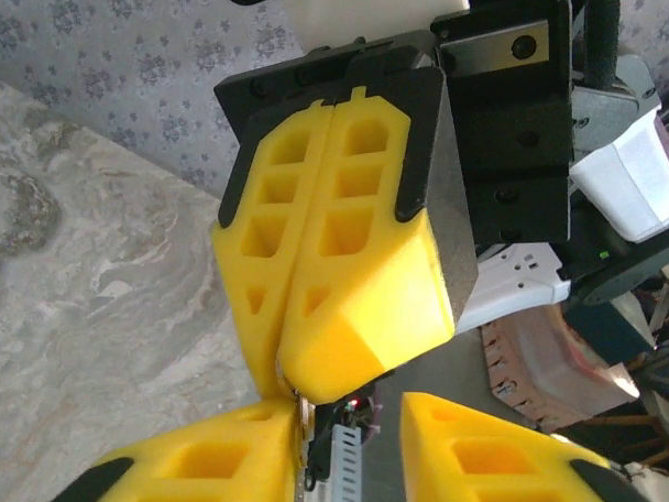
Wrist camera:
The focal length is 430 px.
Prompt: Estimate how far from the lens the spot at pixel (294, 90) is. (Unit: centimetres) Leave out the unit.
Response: 12.6

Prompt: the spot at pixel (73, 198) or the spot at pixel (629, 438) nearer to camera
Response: spot at pixel (73, 198)

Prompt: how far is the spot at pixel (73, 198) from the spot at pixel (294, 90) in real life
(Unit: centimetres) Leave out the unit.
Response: 49.3

